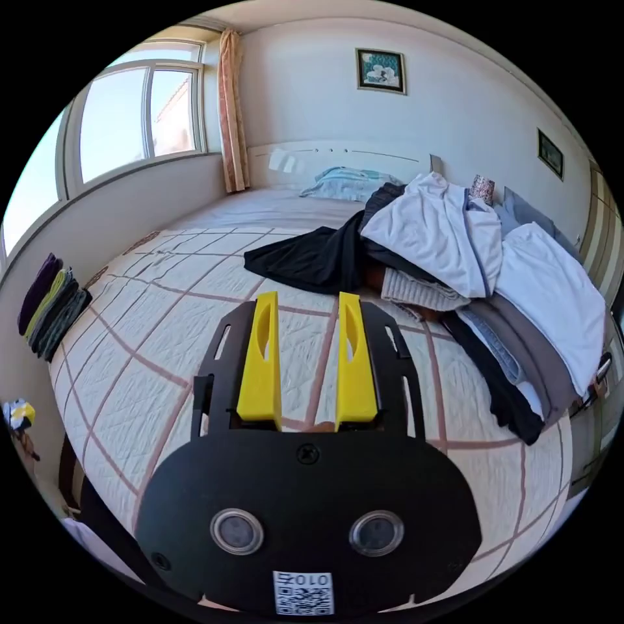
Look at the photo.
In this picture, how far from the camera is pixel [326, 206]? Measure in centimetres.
roughly 92.6 centimetres
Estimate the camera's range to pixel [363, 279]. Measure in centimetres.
roughly 35.2 centimetres
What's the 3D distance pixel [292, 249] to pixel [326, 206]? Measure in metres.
roughly 0.687 metres
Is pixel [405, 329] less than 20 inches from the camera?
yep
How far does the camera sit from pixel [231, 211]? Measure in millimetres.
roughly 910 millimetres
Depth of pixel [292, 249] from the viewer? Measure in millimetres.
roughly 439 millimetres
